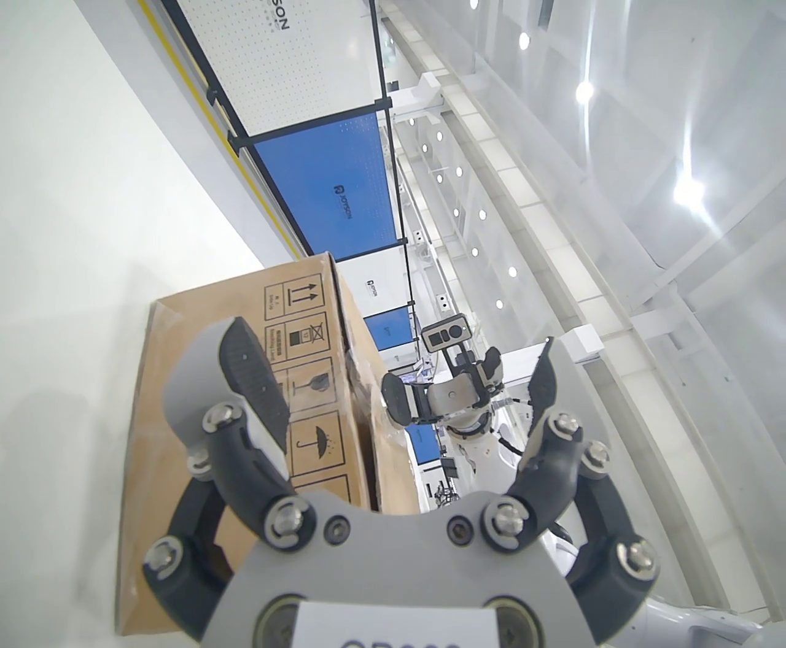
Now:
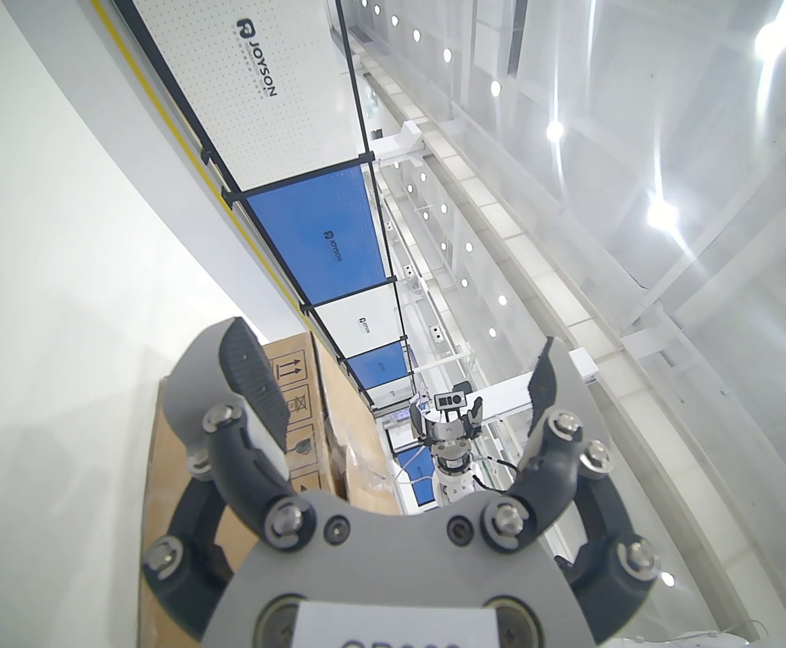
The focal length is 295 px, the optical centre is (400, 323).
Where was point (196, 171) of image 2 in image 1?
[202, 112]
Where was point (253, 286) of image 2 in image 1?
[259, 241]
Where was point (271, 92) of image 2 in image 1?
[283, 25]
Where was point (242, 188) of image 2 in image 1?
[249, 132]
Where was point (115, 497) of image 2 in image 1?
[92, 430]
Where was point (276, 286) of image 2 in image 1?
[282, 243]
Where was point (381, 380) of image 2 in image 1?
[385, 344]
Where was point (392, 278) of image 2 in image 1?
[402, 240]
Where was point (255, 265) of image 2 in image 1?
[262, 219]
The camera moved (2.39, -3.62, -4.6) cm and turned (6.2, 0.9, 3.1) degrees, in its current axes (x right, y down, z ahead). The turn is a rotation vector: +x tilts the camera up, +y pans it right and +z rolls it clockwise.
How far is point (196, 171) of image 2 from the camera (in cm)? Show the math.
Match in image 1: (202, 112)
Lens distortion: too large to triangulate
Depth by eye ≈ 183.2 cm
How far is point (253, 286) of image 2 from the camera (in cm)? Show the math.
Match in image 1: (259, 241)
Lens distortion: small
Corrected for the turn = (259, 241) rotated by (-6.2, -0.9, -3.1) degrees = (253, 282)
Shift in y = 282 - 286 = -4 px, too small to triangulate
Depth by eye ≈ 223.6 cm
